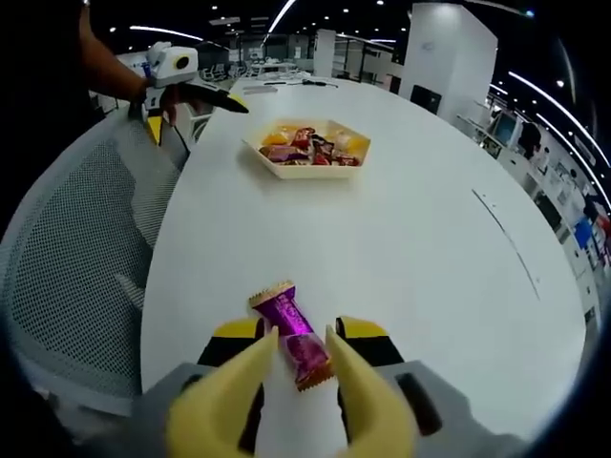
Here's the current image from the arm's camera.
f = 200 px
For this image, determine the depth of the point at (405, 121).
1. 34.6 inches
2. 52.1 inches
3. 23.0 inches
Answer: 3. 23.0 inches
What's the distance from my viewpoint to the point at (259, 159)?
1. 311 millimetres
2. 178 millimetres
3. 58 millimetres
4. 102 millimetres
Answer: 1. 311 millimetres
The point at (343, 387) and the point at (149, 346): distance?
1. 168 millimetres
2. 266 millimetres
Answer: 1. 168 millimetres
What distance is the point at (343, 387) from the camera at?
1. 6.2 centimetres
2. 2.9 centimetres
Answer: 1. 6.2 centimetres
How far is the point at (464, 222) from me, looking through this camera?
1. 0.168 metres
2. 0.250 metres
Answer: 2. 0.250 metres
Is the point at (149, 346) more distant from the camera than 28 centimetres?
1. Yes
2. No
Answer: 2. No
